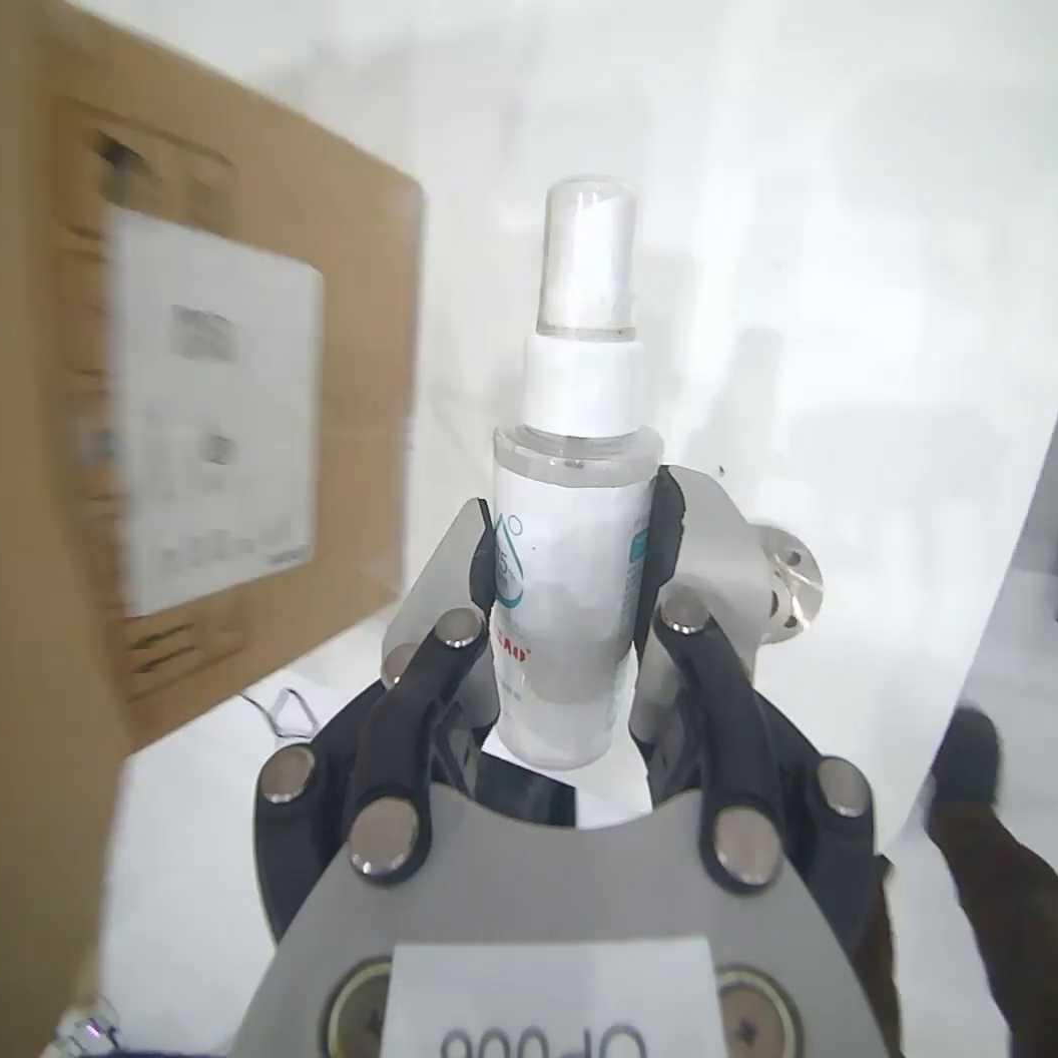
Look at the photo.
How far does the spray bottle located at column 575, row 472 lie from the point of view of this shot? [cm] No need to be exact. It's 9 cm away.
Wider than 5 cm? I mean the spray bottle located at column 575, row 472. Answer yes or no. no
